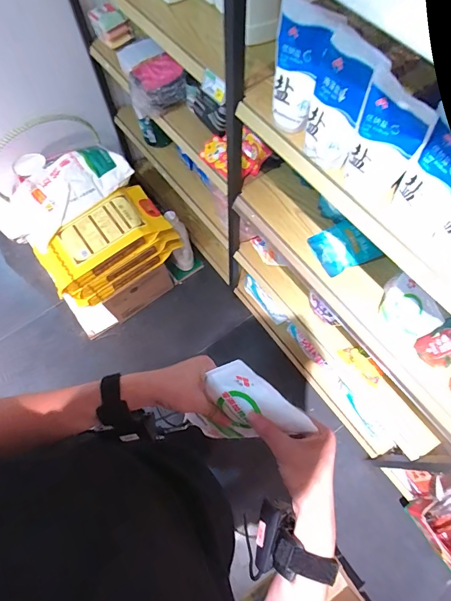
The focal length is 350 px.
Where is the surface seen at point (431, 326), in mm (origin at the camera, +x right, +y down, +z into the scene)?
(418, 53, 717)

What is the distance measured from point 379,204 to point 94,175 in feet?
3.289

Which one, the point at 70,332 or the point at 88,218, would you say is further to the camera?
the point at 70,332

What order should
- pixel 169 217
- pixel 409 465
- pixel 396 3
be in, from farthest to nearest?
pixel 169 217, pixel 409 465, pixel 396 3

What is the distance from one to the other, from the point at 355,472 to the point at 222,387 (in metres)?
1.179

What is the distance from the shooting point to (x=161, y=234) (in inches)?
51.64

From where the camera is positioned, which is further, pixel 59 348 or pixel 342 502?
pixel 59 348

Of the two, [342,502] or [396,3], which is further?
[342,502]

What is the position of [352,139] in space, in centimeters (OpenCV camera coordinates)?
(20.6, -26.1, 57.2)

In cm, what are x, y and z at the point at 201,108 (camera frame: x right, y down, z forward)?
(-7.1, -57.7, 105.9)

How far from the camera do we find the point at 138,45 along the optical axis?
3.929 ft

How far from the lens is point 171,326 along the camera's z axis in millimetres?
1650

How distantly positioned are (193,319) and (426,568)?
1.271m

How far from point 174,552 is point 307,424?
193 millimetres

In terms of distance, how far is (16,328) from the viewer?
1.614 m

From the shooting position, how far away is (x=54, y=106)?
5.147 ft

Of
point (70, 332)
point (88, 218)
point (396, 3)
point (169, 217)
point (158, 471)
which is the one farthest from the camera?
point (70, 332)

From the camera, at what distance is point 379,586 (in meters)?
1.223

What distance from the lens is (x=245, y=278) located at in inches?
60.33

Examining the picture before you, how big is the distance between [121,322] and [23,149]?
782 mm

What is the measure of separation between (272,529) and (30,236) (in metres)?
1.824

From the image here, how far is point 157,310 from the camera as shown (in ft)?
5.483

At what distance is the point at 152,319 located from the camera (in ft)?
5.470
